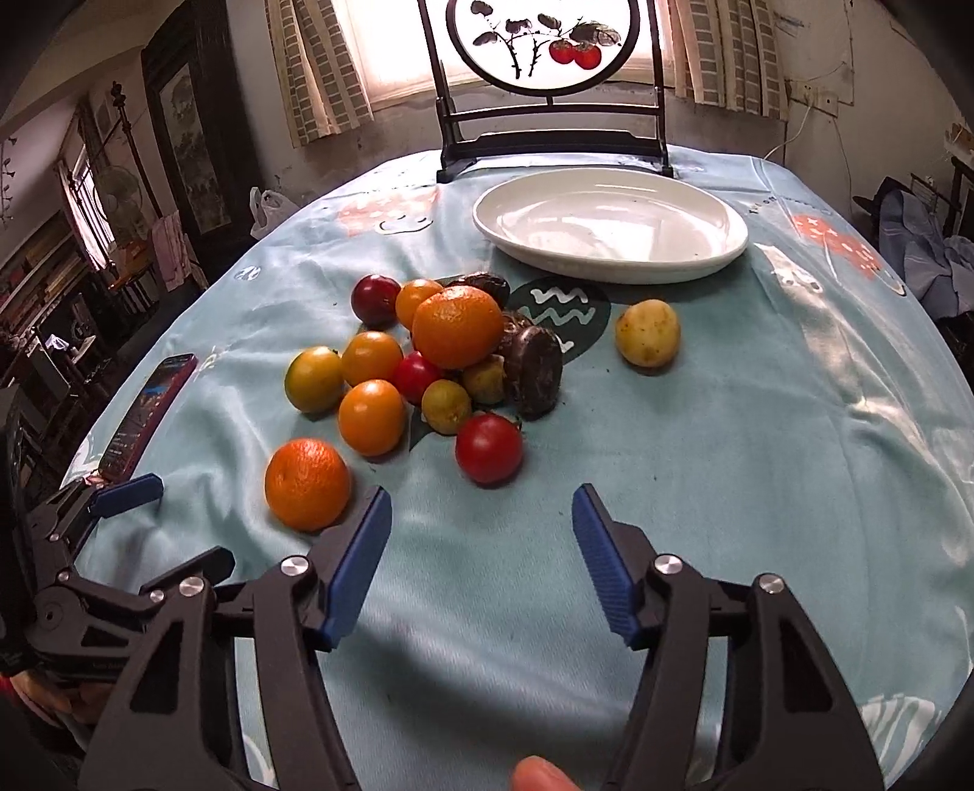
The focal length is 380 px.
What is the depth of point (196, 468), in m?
0.201
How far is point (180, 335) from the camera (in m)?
0.341
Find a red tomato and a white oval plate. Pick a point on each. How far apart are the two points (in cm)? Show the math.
Red tomato: at (489, 449), depth ≈ 15.8 cm
White oval plate: at (609, 228), depth ≈ 31.6 cm
Gap across the image ≈ 21.8 cm
Depth gap = 31.6 − 15.8 = 15.8 cm
Distance = √(gap across the image² + depth gap²) = √(21.8² + 15.8²) = 26.9 cm
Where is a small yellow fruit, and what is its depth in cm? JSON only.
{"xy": [647, 333], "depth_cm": 18.4}
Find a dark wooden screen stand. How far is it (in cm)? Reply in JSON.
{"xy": [551, 140], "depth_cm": 48.3}
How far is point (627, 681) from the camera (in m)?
0.097
